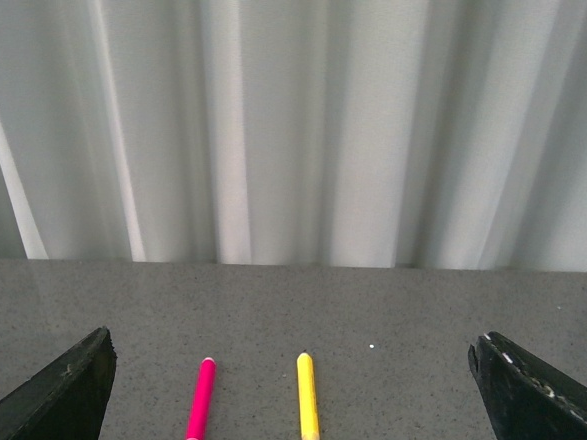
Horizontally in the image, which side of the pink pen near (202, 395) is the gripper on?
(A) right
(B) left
(A)
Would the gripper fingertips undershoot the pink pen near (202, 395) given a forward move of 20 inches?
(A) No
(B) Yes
(A)
